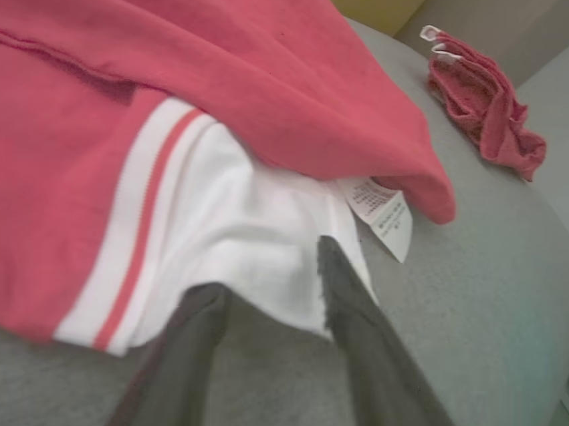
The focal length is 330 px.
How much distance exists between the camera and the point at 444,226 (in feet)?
0.742

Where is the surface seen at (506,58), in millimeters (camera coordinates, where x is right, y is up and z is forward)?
(407, 284, 601)

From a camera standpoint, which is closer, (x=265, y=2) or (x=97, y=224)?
(x=97, y=224)

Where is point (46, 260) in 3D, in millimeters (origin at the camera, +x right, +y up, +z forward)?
(-63, -13, 84)

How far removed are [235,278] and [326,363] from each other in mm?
61

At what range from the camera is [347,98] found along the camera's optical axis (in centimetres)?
21.1

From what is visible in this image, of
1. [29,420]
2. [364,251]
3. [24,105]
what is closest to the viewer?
[29,420]

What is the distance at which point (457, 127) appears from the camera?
364 millimetres

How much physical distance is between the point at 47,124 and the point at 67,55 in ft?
0.091

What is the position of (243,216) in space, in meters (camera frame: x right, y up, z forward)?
(-0.013, -0.001, 0.102)

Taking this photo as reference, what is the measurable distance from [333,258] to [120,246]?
6.2cm

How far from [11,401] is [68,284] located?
30mm

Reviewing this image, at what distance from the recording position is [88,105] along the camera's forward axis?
109 mm

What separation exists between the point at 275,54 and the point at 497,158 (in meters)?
0.287

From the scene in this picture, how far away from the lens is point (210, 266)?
90 mm

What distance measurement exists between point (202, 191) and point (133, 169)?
0.072ft

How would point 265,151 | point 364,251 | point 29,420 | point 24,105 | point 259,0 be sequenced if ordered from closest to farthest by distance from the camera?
point 29,420 < point 24,105 < point 265,151 < point 364,251 < point 259,0

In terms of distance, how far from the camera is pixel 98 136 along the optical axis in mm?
105

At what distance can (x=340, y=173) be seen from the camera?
15.4cm

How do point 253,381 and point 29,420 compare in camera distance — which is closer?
point 29,420

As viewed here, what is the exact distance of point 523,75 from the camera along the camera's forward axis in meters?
0.710

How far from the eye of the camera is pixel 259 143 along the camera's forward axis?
12.9cm

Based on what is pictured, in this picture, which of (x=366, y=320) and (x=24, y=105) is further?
(x=24, y=105)
